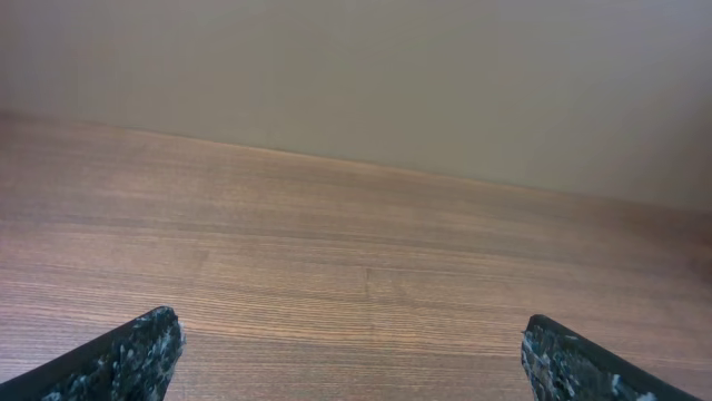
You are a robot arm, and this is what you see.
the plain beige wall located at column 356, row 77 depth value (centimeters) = 56
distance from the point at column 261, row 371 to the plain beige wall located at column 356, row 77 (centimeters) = 44
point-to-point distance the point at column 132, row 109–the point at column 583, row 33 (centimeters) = 71
